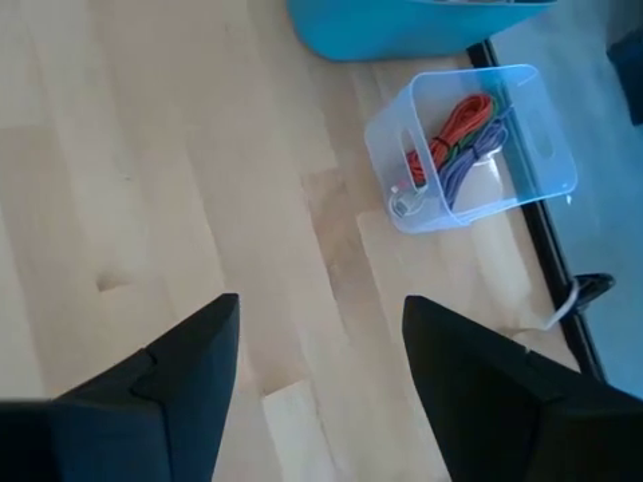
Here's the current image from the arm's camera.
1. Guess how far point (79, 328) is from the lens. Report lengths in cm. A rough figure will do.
29 cm.
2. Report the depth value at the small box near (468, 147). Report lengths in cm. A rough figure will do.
47 cm.
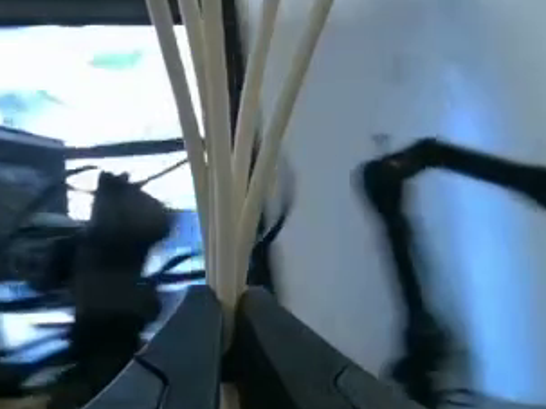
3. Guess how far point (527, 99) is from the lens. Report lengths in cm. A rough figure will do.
231 cm.
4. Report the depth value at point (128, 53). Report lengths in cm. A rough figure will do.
229 cm.
